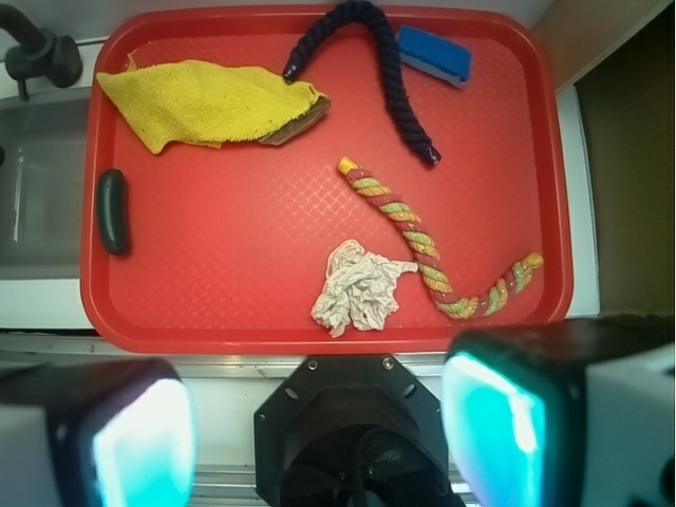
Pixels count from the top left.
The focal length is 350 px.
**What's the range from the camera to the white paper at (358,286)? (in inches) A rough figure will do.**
roughly 10 in

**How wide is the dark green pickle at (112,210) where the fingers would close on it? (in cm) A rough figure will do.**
roughly 2 cm

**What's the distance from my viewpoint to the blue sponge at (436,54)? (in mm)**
roughly 293 mm

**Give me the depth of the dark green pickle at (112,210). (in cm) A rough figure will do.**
roughly 27 cm

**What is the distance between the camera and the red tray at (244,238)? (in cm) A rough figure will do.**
roughly 29 cm

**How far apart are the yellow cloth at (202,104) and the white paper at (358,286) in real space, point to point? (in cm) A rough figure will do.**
roughly 19 cm

